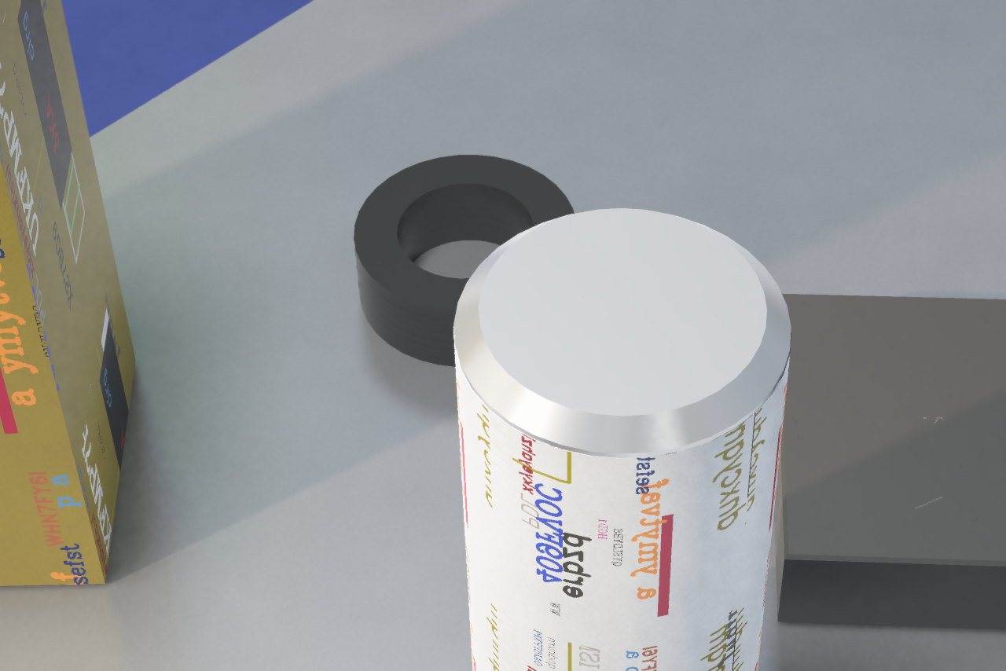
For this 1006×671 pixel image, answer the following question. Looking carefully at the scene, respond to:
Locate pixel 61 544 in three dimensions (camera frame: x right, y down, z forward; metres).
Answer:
(-0.093, 0.044, 0.477)

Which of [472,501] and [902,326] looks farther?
[902,326]

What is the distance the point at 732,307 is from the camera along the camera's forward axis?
1.162ft

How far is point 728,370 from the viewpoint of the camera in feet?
1.133

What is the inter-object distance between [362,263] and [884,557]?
0.466ft

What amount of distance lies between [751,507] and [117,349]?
19.3 cm

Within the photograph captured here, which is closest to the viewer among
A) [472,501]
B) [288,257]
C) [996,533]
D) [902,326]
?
[472,501]

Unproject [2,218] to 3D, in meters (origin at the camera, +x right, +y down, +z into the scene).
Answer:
(-0.090, -0.021, 0.408)

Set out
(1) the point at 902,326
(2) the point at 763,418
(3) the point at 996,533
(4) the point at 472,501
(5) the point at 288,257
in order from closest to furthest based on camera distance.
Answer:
(2) the point at 763,418 → (4) the point at 472,501 → (3) the point at 996,533 → (1) the point at 902,326 → (5) the point at 288,257

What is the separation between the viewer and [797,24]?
0.611m

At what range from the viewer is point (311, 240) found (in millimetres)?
559

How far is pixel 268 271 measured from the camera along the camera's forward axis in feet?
1.810

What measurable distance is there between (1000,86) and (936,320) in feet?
0.371

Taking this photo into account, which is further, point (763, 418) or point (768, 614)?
point (768, 614)

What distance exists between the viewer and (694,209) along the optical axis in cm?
56.3

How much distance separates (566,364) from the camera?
0.347m

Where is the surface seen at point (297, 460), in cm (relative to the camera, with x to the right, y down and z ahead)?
(-4.6, 2.8, 51.0)

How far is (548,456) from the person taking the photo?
345 mm

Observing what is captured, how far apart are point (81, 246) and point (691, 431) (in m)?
0.176

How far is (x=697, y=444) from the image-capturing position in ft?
1.120

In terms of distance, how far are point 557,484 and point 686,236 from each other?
1.86 inches

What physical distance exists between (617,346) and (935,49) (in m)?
0.283

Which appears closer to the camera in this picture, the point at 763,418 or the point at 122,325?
the point at 763,418
